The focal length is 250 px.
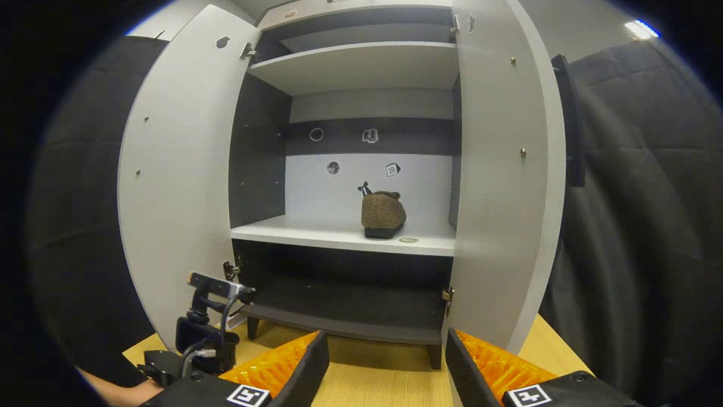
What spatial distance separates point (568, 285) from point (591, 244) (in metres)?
0.244

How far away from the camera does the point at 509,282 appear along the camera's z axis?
0.499 feet

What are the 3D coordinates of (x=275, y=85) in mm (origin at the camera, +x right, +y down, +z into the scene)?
(-247, -379, 575)

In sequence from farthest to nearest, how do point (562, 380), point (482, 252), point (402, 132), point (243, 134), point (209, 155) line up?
point (402, 132), point (243, 134), point (209, 155), point (482, 252), point (562, 380)

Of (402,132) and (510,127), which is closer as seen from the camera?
(510,127)

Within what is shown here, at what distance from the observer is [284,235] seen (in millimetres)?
447

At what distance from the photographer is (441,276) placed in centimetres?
61.8

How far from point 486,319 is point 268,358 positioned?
0.194 meters

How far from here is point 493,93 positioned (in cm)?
19.9

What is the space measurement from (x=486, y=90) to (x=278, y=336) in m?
0.688

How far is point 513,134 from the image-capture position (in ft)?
0.532

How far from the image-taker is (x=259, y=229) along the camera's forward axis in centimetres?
49.4

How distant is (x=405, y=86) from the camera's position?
1.933 feet

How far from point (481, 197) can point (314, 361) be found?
0.244 meters

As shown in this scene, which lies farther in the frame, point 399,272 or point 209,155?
point 399,272

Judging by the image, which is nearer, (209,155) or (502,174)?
(502,174)

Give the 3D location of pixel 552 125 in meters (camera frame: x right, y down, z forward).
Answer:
(0.112, -0.060, 0.107)

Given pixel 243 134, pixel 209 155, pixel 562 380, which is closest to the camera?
pixel 562 380

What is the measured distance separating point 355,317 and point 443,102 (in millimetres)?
640

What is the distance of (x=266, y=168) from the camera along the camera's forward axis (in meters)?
0.610

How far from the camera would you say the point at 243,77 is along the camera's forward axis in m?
0.446

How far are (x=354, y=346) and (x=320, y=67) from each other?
2.482 ft

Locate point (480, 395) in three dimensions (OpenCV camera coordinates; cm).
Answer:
(4.5, 8.5, 5.8)
